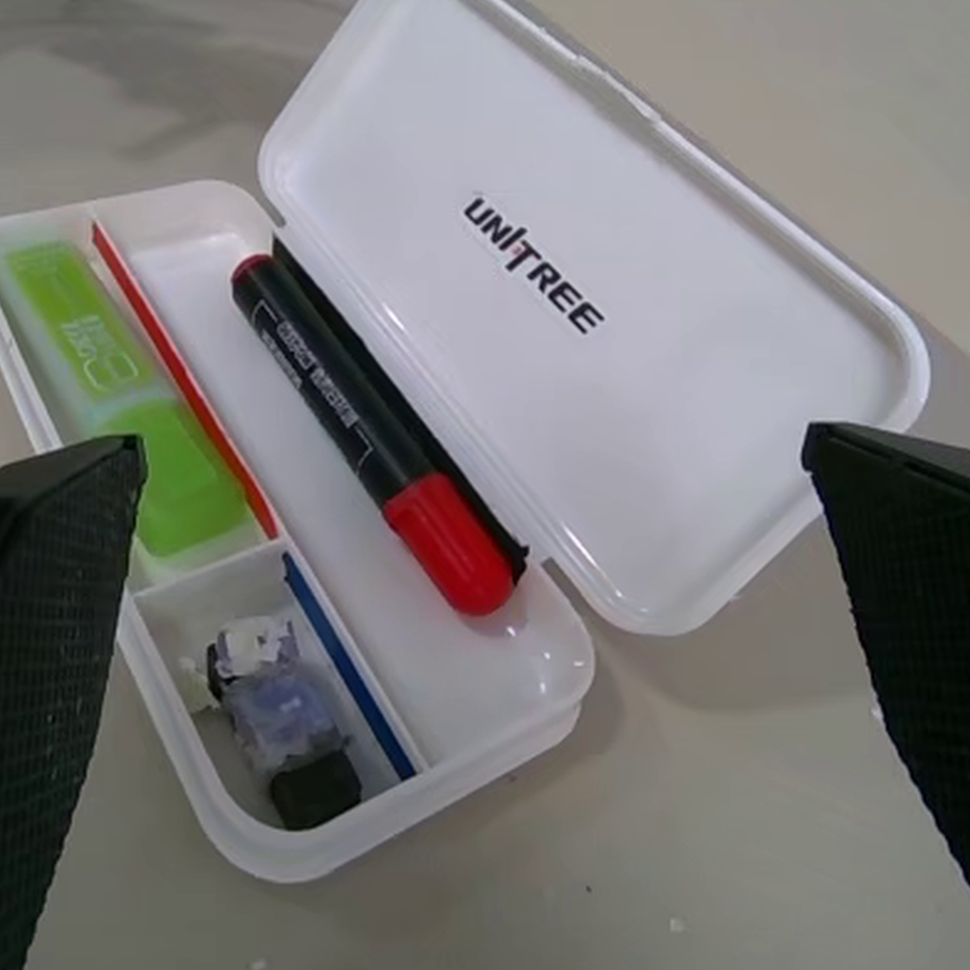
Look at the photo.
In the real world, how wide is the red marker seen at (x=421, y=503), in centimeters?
1.6 cm
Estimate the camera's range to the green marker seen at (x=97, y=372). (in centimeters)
25.0 cm
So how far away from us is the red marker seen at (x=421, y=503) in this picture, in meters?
0.232 m
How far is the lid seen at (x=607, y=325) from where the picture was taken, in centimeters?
25.1 cm
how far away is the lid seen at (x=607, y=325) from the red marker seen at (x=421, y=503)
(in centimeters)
6.8 cm
